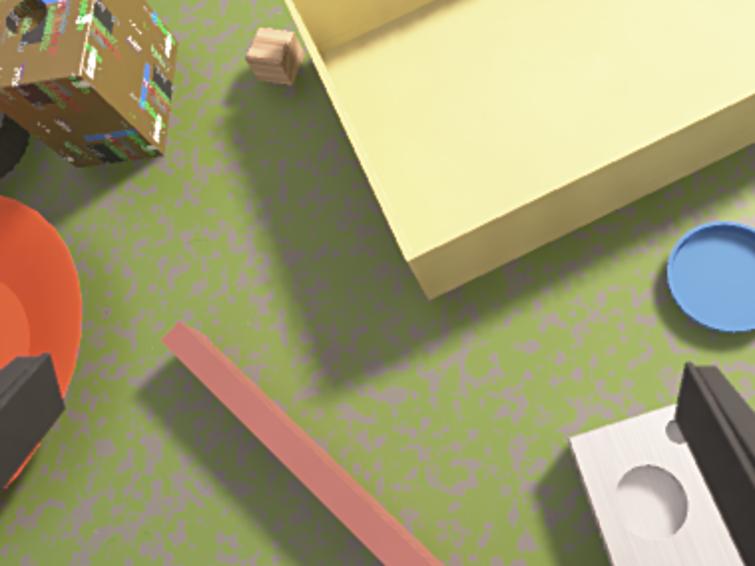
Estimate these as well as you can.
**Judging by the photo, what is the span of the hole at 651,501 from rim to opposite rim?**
1.1 inches

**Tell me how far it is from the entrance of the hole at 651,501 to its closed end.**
0.3 inches

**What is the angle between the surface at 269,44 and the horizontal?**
0 deg

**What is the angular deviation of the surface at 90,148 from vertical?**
0 deg

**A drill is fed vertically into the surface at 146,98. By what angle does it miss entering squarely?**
90 deg

